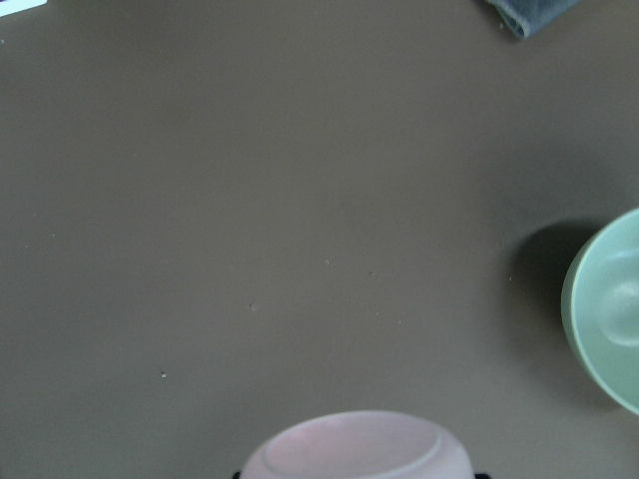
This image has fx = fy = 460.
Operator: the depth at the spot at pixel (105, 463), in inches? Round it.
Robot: 14 inches.
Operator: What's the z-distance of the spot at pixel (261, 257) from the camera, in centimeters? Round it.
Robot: 36 centimeters.
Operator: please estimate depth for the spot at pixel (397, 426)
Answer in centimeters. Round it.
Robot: 15 centimeters.
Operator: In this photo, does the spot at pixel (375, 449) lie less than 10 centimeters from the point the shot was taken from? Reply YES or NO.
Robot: NO.
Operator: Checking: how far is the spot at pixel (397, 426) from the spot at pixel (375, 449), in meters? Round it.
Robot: 0.03 meters.
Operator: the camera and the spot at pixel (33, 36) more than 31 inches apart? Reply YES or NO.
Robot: NO.
